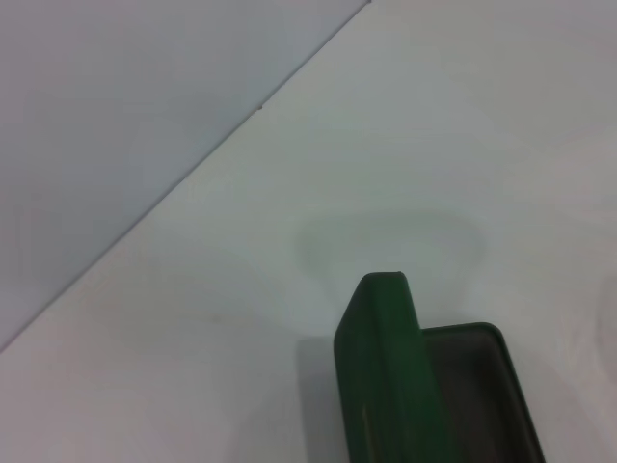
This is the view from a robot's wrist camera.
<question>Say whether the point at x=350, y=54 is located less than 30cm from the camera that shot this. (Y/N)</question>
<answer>N</answer>
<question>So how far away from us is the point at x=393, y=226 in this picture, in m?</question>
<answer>0.328m</answer>
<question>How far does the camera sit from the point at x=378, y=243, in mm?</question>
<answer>322mm</answer>
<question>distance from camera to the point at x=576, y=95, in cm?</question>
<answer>37.7cm</answer>
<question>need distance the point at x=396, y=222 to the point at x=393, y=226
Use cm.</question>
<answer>0.3cm</answer>
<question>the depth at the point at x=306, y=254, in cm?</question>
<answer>32.0cm</answer>
